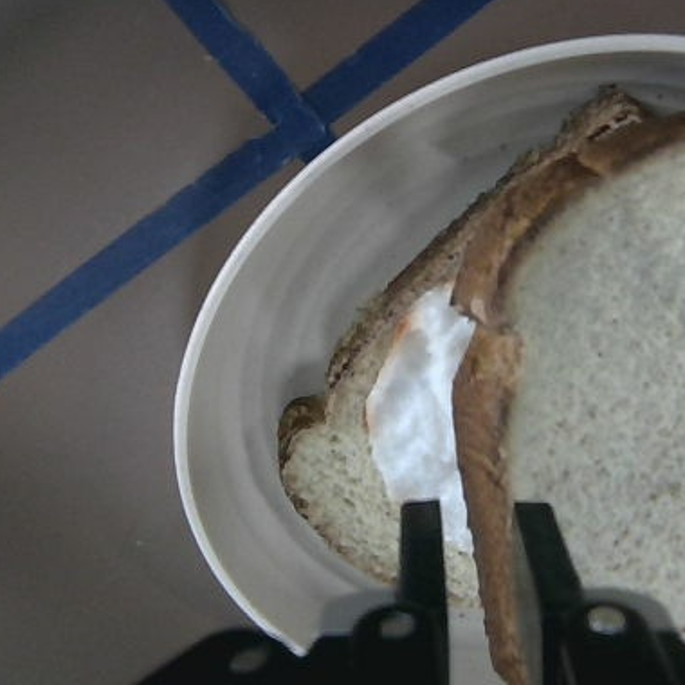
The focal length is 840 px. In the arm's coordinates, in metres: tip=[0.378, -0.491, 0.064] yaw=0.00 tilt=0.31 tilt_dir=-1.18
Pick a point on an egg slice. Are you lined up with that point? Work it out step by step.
Egg slice: pixel (393, 424)
Going straight down, the gripper lands at: (454, 474)
Gap right in the picture: about -0.011 m
Gap up in the picture: about -0.001 m
Picture right, in the arm's axes = (cos(yaw), sin(yaw)) = (cos(0.00), sin(0.00)) = (1.000, 0.000)
Picture up, in the arm's axes = (-sin(yaw), cos(yaw)) = (0.000, 1.000)
Move = gap right * picture right + gap up * picture up = -0.011 * (1.000, 0.000) + (-0.001) * (0.000, 1.000) = (-0.011, -0.001) m
Target = tip + move = (0.378, -0.491) + (-0.011, -0.001) = (0.367, -0.492) m
Distance to move = sqrt((-0.011)^2 + (-0.001)^2) = 0.011 m
Lined up (within 0.02 m)? 0.011 < 0.02, so yes
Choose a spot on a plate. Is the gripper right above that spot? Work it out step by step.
Plate: pixel (258, 292)
Going straight down, the gripper lands at: (454, 474)
Gap right in the picture: about -0.040 m
Gap up in the picture: about 0.035 m
Picture right, in the arm's axes = (cos(yaw), sin(yaw)) = (cos(0.00), sin(0.00)) = (1.000, 0.000)
Picture up, in the arm's axes = (-sin(yaw), cos(yaw)) = (0.000, 1.000)
Move = gap right * picture right + gap up * picture up = -0.040 * (1.000, 0.000) + 0.035 * (0.000, 1.000) = (-0.040, 0.035) m
Target = tip + move = (0.378, -0.491) + (-0.040, 0.035) = (0.338, -0.456) m
Distance to move = sqrt((-0.040)^2 + 0.035^2) = 0.053 m
Lined up (within 0.02 m)? 0.053 >= 0.02, so no
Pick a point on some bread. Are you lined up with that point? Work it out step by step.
Bread: pixel (682, 361)
Going straight down, the gripper lands at: (454, 474)
Gap right in the picture: about 0.052 m
Gap up in the picture: about 0.021 m
Picture right, in the arm's axes = (cos(yaw), sin(yaw)) = (cos(0.00), sin(0.00)) = (1.000, 0.000)
Picture up, in the arm's axes = (-sin(yaw), cos(yaw)) = (0.000, 1.000)
Move = gap right * picture right + gap up * picture up = 0.052 * (1.000, 0.000) + 0.021 * (0.000, 1.000) = (0.052, 0.021) m
Target = tip + move = (0.378, -0.491) + (0.052, 0.021) = (0.430, -0.470) m
Distance to move = sqrt(0.052^2 + 0.021^2) = 0.056 m
Lined up (within 0.02 m)? 0.056 >= 0.02, so no
